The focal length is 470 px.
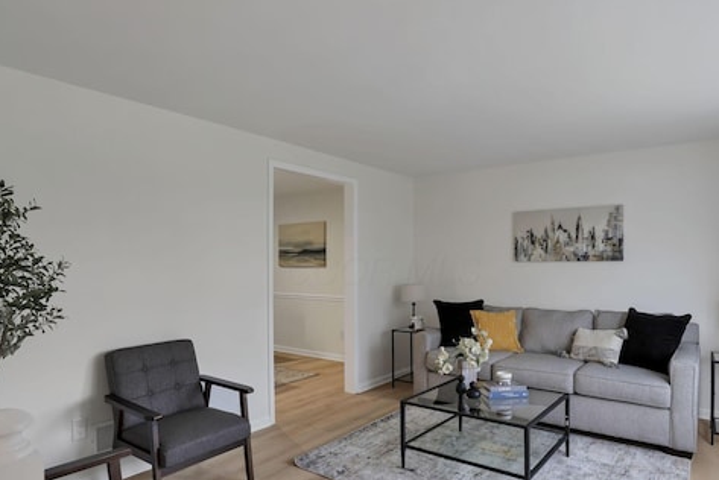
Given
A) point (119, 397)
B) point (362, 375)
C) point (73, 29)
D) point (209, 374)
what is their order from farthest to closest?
1. point (362, 375)
2. point (209, 374)
3. point (119, 397)
4. point (73, 29)

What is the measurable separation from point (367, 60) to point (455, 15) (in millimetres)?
577

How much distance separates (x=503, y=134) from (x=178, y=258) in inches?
105

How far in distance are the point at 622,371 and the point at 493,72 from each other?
2430mm

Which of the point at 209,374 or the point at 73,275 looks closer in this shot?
the point at 73,275

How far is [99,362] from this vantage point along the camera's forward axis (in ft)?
9.40

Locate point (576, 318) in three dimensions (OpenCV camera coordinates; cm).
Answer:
(199, 72, 415)

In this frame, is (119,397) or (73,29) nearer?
(73,29)

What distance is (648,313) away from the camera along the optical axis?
394cm

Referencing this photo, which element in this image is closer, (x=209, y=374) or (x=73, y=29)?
(x=73, y=29)

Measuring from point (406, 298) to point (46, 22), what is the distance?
12.4 feet

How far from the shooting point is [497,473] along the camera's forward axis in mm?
2618

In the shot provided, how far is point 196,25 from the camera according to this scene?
2169 millimetres

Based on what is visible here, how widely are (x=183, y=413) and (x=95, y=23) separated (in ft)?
6.99

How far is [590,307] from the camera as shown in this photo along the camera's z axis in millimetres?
4377

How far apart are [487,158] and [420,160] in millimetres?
661

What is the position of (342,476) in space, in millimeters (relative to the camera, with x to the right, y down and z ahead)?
(-102, 1487, 2874)

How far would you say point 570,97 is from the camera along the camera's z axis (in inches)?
117

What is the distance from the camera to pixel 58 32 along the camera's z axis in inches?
89.1

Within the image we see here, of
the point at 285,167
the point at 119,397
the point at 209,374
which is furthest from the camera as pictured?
the point at 285,167

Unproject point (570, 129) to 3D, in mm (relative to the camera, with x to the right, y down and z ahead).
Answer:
(1659, -857, 3664)

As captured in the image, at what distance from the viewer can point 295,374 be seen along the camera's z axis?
5.61 m

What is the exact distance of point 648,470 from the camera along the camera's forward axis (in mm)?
2838
